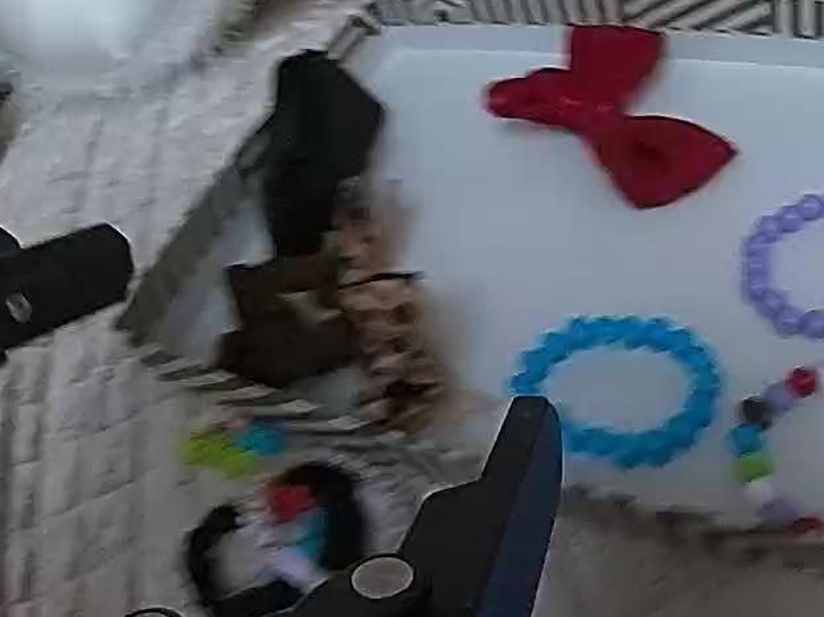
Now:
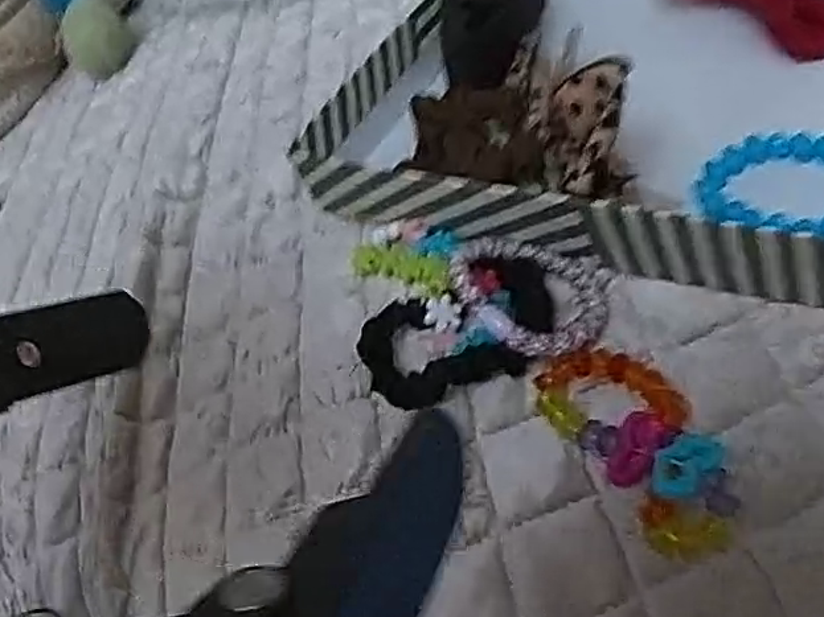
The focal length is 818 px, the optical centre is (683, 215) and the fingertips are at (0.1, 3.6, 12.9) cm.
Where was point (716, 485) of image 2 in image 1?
out of view
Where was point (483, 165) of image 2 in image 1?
[294, 358]
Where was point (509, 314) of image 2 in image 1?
[318, 539]
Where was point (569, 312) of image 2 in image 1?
[381, 533]
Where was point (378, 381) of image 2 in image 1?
[203, 597]
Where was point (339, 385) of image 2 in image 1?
[175, 588]
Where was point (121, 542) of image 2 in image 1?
out of view
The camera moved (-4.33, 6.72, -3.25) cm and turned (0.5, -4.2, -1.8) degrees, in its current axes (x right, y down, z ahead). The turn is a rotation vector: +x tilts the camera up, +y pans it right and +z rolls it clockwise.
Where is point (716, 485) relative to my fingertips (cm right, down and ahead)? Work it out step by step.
Same point in image 1: out of view, so can't triangulate
Depth: about 21.1 cm
Right of the camera: about 0.9 cm
Down from the camera: about 7.3 cm
Offset = (right, down, depth) - fingertips = (0.9, 7.3, 21.1) - (0.1, 3.6, 12.9) = (0.8, 3.7, 8.2) cm
If I closed now, would that point be between the fingertips? no
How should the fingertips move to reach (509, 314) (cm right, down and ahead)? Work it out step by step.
Same point in image 1: (318, 539)
Lens distortion: too large to triangulate
Depth: about 26.3 cm
Right of the camera: about -5.7 cm
Down from the camera: about 3.3 cm
Offset = (right, down, depth) - fingertips = (-5.7, 3.3, 26.3) - (0.1, 3.6, 12.9) = (-5.8, -0.3, 13.4) cm
If I closed now, would that point be between the fingertips? no
